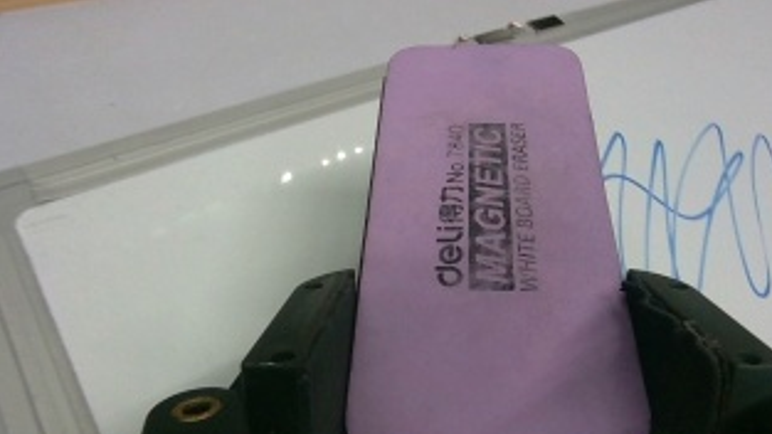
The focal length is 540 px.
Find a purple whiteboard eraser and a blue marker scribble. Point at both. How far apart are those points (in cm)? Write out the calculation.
Purple whiteboard eraser: pixel (499, 410), depth: about 8.0 cm
Blue marker scribble: pixel (667, 196), depth: about 21.2 cm
Gap across the image: about 9.9 cm
Depth gap = 21.2 - 8.0 = 13.2 cm
Distance = sqrt(gap across the image^2 + depth gap^2) = sqrt(9.9^2 + 13.2^2) = 16.5 cm
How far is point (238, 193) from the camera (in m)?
0.180
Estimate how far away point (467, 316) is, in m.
0.087
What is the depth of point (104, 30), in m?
0.231
